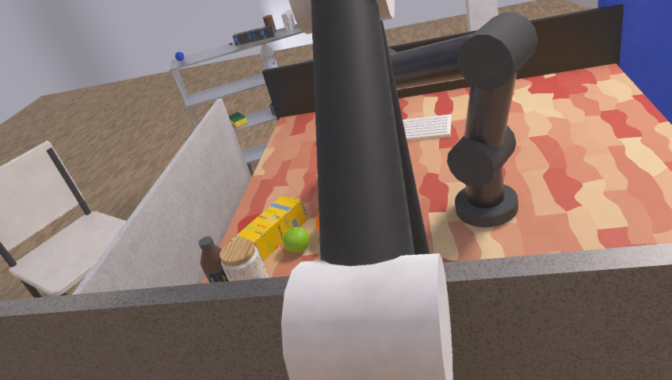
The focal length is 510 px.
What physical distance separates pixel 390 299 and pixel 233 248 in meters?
0.852

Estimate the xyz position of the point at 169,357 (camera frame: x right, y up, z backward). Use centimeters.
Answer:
(-14.7, -14.8, -44.8)

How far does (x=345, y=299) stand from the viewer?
0.260 metres

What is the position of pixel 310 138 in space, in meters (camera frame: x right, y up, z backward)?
(-0.089, 0.180, -1.756)

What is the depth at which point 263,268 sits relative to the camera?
108.7cm

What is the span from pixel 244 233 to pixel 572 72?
123.1cm

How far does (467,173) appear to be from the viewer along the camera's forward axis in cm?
111.3

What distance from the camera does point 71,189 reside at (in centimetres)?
233.4

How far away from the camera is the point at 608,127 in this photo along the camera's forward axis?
4.552 ft

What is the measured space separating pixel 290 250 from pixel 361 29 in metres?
0.894

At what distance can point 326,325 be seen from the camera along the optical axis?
257mm

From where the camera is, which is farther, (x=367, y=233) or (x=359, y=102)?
(x=359, y=102)

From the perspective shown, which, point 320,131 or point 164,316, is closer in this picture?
point 320,131

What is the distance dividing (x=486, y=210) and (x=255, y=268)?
53.3 cm

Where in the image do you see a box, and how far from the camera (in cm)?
[274,225], 125.7 cm

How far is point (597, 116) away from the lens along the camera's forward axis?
1447 mm

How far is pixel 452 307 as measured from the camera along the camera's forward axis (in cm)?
37.0

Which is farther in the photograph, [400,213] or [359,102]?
[359,102]
